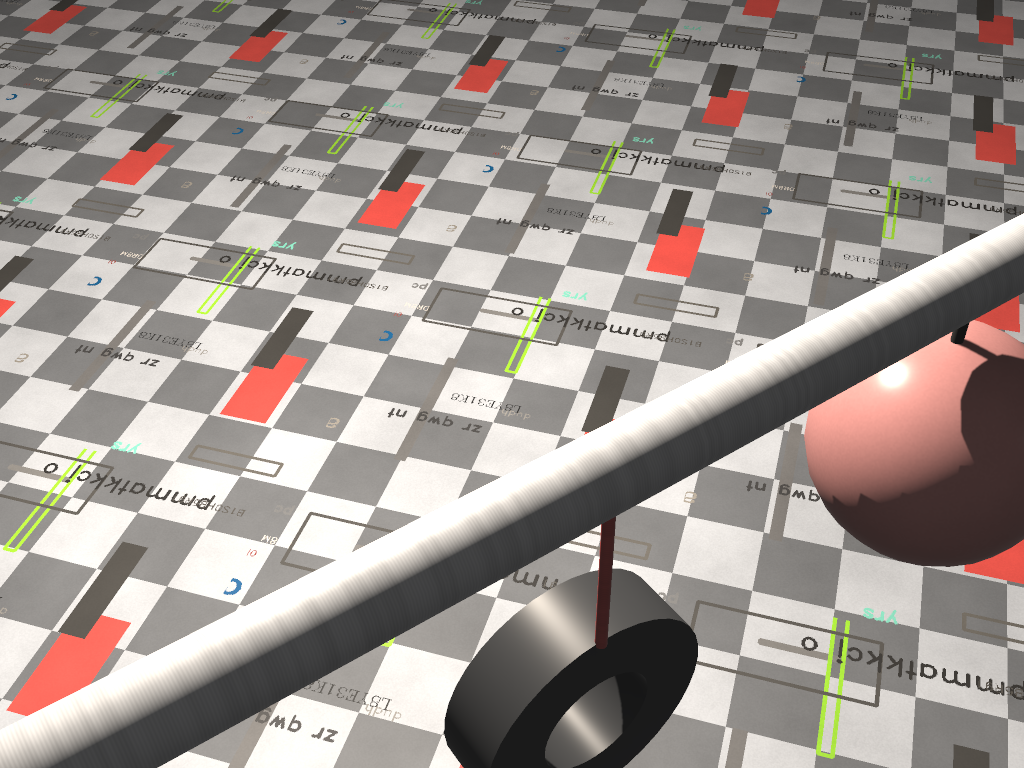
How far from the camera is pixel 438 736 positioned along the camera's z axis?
45.2 centimetres

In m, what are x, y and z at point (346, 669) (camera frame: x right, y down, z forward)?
(-0.066, 0.114, 0.475)

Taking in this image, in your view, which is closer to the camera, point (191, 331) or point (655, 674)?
point (655, 674)

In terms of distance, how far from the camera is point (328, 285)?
669mm

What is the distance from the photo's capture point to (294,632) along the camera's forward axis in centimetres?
19.8

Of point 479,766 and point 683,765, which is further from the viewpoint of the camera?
point 683,765

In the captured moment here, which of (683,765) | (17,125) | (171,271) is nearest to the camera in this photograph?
(683,765)

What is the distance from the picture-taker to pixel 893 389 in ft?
0.96

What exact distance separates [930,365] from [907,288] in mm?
34

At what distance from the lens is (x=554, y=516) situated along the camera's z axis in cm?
22.0

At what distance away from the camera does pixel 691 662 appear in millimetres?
308

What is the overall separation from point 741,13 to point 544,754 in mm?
767

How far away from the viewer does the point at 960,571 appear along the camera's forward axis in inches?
20.05

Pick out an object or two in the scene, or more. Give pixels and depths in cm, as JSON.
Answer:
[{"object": "ball", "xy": [928, 452], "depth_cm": 28.5}]

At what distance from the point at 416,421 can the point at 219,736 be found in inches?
7.34

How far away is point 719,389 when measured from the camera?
24.1 centimetres

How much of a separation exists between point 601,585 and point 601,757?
0.07m

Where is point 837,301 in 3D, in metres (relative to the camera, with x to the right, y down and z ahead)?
(0.179, -0.045, 0.653)
